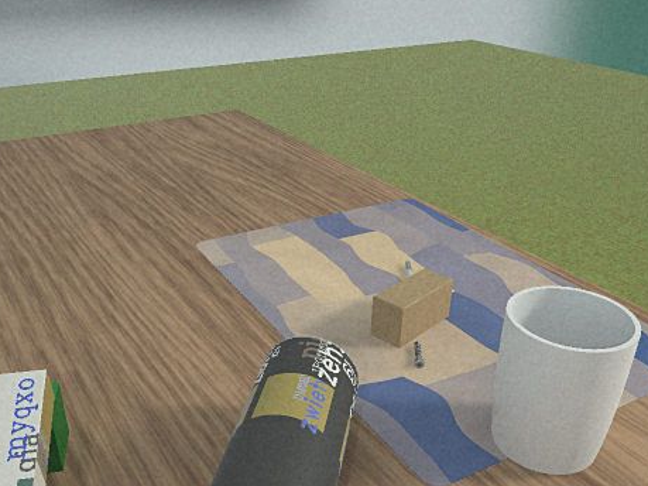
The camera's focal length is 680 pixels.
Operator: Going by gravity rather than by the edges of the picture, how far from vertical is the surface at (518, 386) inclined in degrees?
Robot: 1 degree.
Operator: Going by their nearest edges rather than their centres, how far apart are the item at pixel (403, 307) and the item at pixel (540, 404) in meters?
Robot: 0.079 meters.
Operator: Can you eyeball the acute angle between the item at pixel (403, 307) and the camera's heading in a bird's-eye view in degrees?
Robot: 42 degrees.
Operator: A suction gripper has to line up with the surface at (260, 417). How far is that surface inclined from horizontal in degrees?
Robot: 23 degrees.
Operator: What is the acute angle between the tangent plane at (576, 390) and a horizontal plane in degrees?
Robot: 89 degrees.
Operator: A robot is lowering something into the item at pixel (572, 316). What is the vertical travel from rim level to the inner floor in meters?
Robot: 0.075 meters.
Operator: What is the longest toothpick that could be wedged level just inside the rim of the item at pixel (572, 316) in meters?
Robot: 0.057 meters.
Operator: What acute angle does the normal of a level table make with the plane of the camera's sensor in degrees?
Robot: 25 degrees.
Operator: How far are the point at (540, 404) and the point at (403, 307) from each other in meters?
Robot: 0.125 meters.
